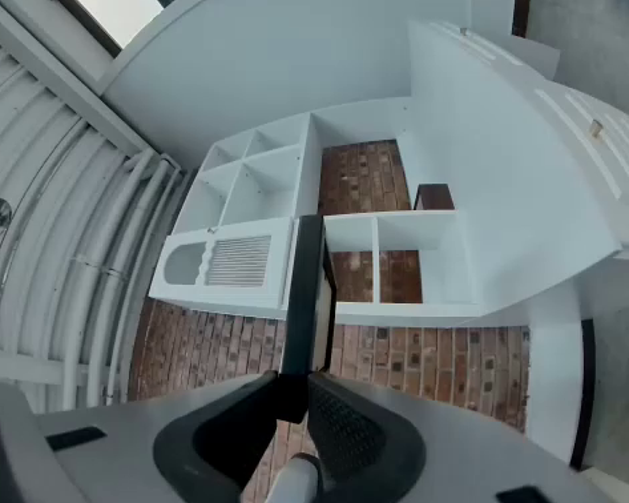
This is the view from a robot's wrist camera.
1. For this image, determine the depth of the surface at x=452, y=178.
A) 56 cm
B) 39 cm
A
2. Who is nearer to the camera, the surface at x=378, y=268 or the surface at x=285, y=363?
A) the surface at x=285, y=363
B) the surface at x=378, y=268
A
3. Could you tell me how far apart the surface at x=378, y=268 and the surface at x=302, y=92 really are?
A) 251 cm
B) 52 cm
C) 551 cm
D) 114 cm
D
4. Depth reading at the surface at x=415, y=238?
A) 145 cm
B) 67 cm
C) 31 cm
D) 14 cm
B
